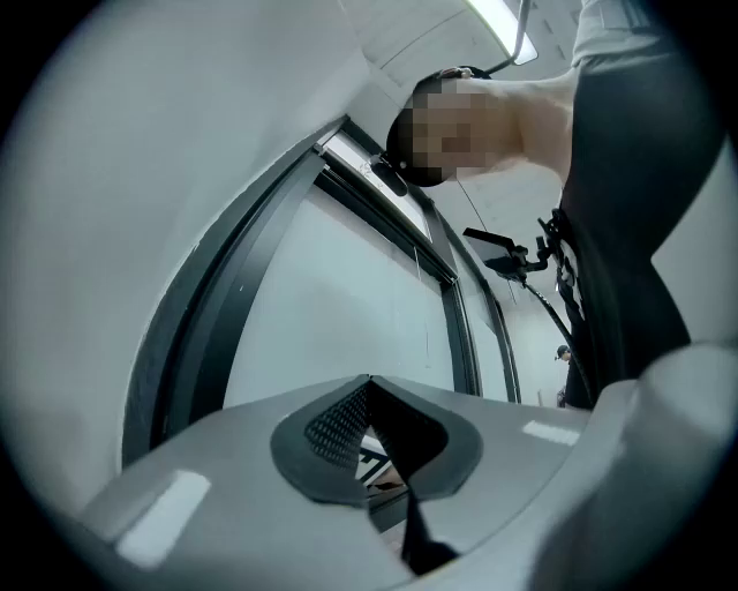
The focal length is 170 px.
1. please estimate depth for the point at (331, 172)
0.436 meters
